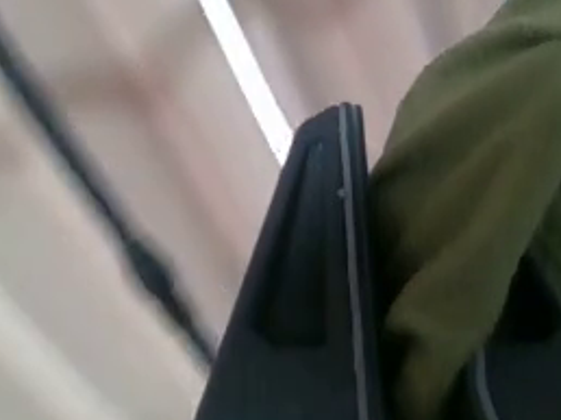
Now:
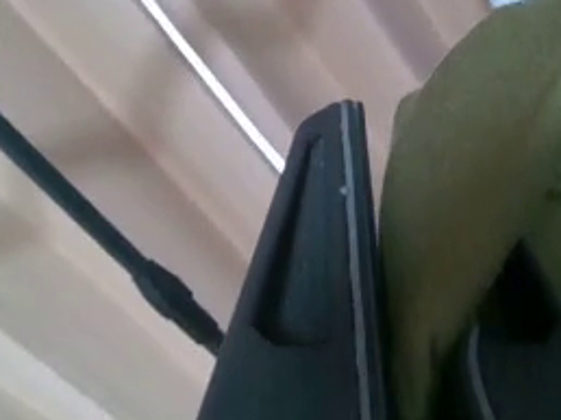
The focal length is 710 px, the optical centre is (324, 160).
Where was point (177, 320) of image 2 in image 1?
[161, 301]
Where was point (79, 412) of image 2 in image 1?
[25, 343]
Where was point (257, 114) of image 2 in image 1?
[275, 92]
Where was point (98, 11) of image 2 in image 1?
out of view
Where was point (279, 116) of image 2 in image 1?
[296, 99]
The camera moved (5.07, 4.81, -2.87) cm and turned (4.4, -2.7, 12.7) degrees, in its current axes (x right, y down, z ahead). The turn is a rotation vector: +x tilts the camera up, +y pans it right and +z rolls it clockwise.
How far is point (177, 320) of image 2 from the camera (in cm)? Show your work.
Match in image 1: (161, 301)
Lens distortion: small
Without the rotation = (161, 301) rotated by (-4.4, 2.7, -12.7) degrees = (234, 386)
Shift in y = 386 - 320 = 66 px
Pixels from centre = 386 - 160 = 226 px
Depth = (focal length * move down - pixels from centre * move ahead) / shift = (710 * 4.81 - 226 * (-2.87)) / 66 = (3415.1 - (-648.62)) / 66 = 4063.72 / 66 = 61.6 cm
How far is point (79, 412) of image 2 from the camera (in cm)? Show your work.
Match in image 1: (25, 343)
Lens distortion: small
Without the rotation = (25, 343) rotated by (-4.4, 2.7, -12.7) degrees = (110, 457)
Shift in y = 457 - 412 = 45 px
Pixels from centre = 457 - 160 = 297 px
Depth = (focal length * move down - pixels from centre * move ahead) / shift = (710 * 4.81 - 297 * (-2.87)) / 45 = (3415.1 - (-852.39)) / 45 = 4267.49 / 45 = 94.8 cm
